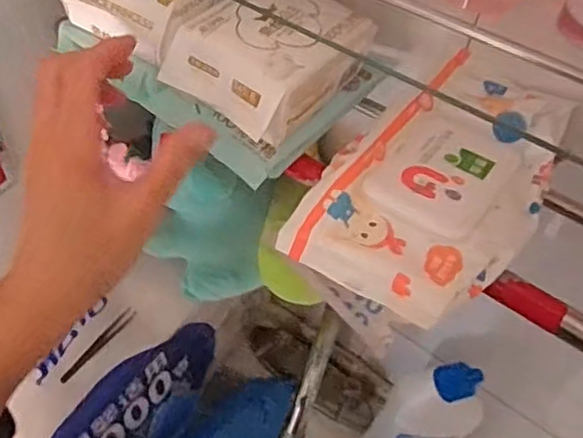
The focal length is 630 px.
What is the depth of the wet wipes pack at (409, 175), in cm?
37.8
